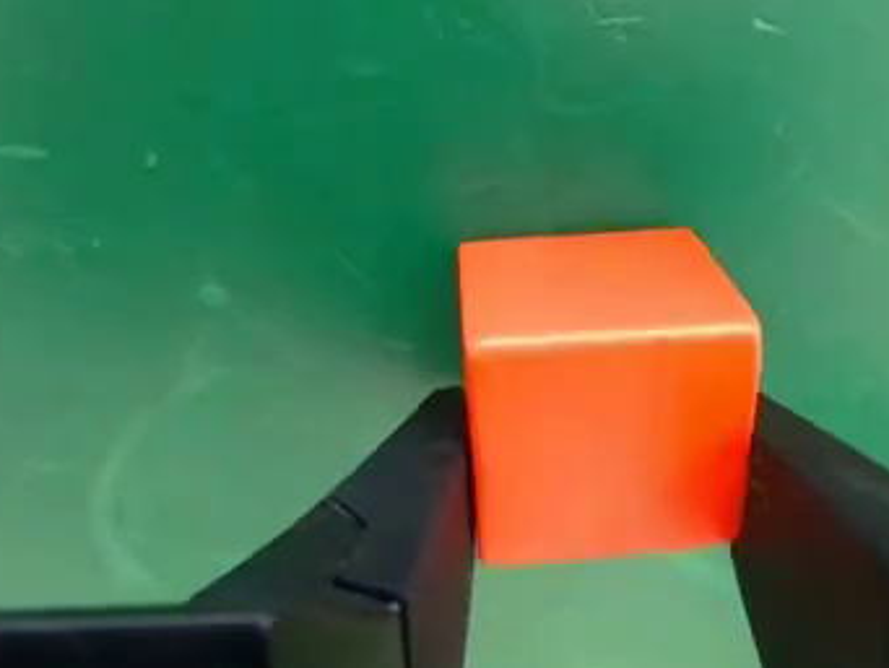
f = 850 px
width of the small red cube?
~3.2 cm.
Range to the small red cube?
~8.9 cm.
